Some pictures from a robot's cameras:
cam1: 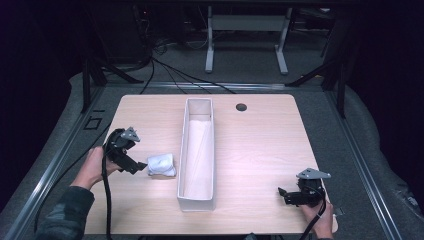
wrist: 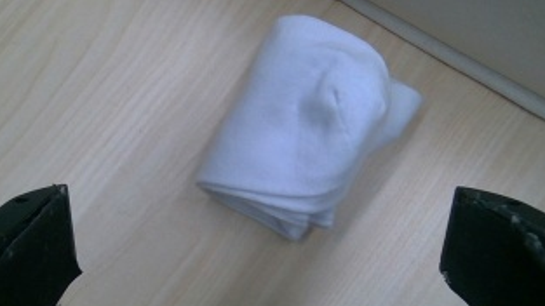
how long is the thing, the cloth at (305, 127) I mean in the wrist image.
Approx. 97 mm.
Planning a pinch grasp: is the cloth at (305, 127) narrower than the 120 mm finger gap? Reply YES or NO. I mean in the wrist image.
YES.
